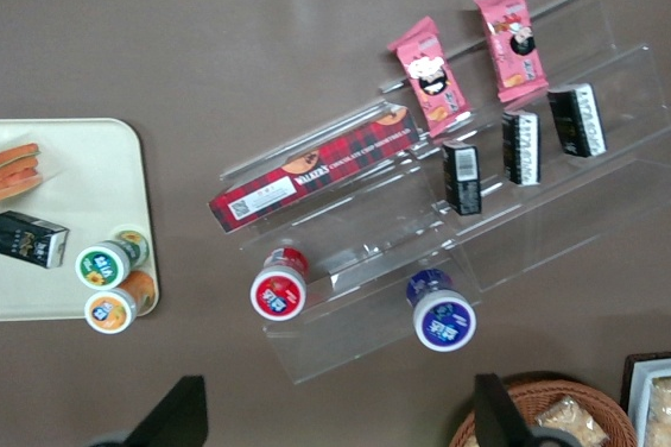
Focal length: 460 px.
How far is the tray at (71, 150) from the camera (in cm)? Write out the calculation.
True size ≈ 26.9 cm
Opposite edges: (73, 119), (73, 318)
Size in pixels = 318 − 119 = 199 px
Distance from the camera = focal length × true size ÷ size in pixels = 460 × 26.9 ÷ 199 = 62.2 cm
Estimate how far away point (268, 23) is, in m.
0.555
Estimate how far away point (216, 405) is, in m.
0.674
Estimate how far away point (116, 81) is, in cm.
55.9
